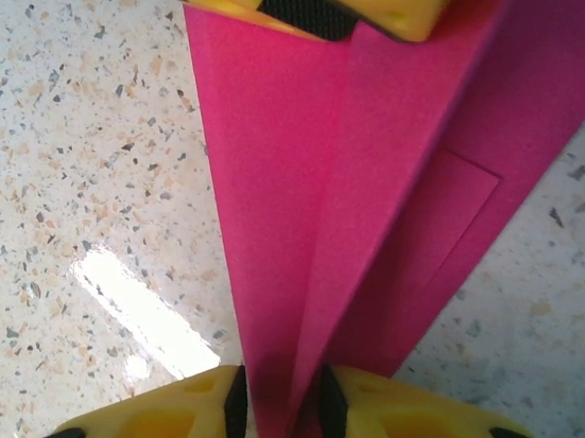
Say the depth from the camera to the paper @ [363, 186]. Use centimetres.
8.5 cm.

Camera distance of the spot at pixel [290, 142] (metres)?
0.096 m.

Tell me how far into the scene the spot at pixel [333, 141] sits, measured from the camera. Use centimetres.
9.4 cm.

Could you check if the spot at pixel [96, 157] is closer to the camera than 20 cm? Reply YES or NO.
YES.

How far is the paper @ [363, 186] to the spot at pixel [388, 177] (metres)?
0.005 m.

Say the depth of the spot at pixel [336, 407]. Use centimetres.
7.6 cm.

